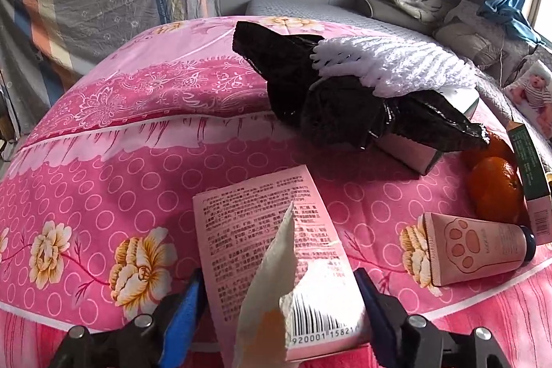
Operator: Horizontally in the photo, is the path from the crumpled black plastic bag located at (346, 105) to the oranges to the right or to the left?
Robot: right
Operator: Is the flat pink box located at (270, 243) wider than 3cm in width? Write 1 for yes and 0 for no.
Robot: 1
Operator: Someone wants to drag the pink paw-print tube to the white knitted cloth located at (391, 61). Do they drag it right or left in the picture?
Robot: left
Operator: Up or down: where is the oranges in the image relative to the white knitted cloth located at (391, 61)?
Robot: down
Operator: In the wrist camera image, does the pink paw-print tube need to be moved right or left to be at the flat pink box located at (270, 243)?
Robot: left
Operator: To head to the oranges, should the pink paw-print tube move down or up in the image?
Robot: up
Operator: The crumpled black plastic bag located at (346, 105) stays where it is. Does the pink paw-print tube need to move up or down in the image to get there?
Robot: up
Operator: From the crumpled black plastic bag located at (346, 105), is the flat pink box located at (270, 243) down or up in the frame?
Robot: down
